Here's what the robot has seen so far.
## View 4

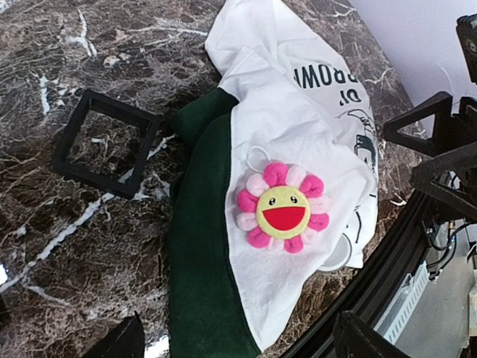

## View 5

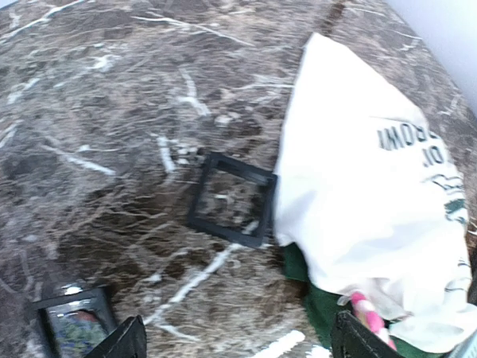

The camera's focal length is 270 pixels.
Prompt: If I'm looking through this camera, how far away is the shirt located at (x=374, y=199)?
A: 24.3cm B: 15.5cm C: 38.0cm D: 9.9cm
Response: A: 24.3cm

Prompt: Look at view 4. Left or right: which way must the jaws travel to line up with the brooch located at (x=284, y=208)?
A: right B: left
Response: A: right

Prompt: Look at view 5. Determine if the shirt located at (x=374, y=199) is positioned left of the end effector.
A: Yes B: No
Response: B: No

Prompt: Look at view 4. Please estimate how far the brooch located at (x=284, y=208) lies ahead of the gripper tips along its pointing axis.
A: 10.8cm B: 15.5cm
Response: A: 10.8cm

